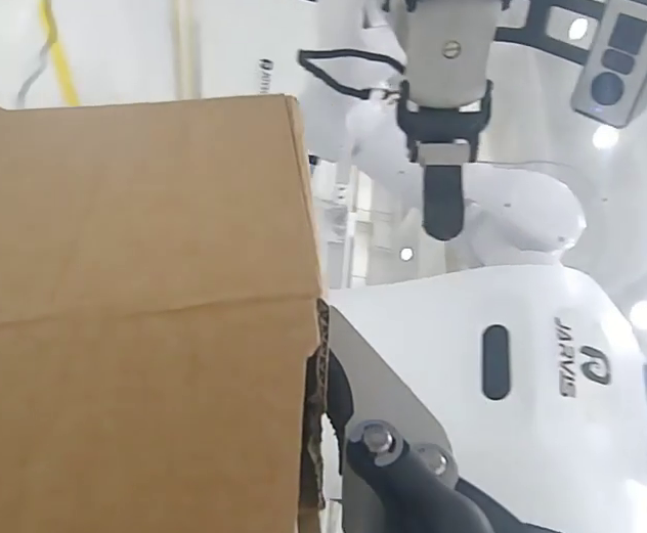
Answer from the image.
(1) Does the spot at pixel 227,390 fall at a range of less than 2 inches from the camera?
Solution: No
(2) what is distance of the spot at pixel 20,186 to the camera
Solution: Approximately 8.1 centimetres
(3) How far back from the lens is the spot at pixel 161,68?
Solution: Approximately 323.7 centimetres
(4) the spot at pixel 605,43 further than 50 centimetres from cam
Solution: No
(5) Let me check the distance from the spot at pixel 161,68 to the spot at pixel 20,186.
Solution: Approximately 354.3 centimetres
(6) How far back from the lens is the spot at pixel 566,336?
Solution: Approximately 40.6 centimetres
